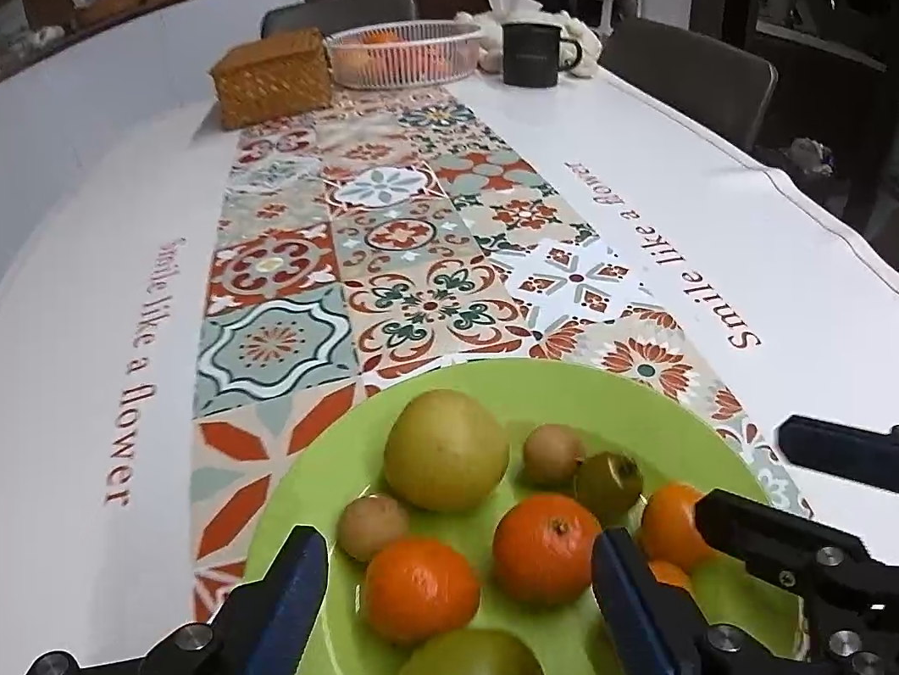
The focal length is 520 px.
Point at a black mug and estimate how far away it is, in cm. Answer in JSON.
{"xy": [534, 52], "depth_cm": 60.9}
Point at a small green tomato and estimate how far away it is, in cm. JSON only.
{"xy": [607, 482], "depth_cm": 19.0}
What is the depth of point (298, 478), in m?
0.21
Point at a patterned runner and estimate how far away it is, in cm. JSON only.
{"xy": [398, 276], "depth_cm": 33.8}
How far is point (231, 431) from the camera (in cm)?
25.6
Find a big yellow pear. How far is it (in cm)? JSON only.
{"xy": [446, 450], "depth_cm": 19.2}
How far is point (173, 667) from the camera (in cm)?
6.5
